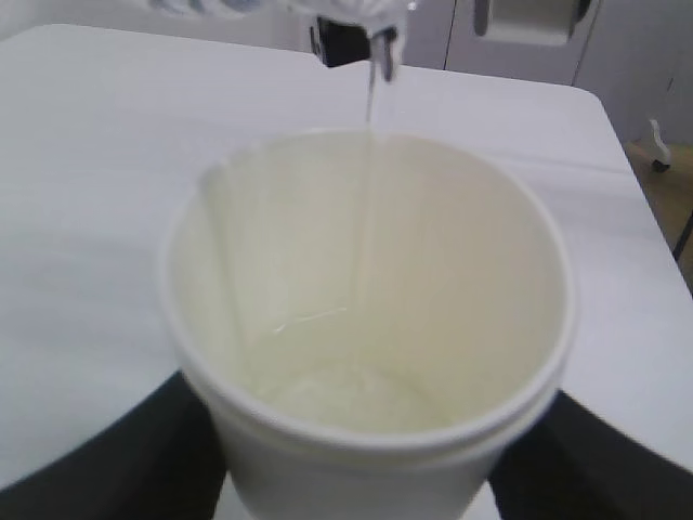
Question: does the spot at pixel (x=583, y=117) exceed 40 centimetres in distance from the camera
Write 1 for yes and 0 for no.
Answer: 1

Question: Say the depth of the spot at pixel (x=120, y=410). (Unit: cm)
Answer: It's about 21.2 centimetres away.

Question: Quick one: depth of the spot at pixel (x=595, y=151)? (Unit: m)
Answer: I'd say 0.423 metres.

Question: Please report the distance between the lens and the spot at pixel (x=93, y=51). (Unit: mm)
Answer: That's 511 millimetres.

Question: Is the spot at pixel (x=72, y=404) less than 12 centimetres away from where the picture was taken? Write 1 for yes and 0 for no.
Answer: 0

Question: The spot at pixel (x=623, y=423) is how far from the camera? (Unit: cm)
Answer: Somewhere near 22.0 centimetres.

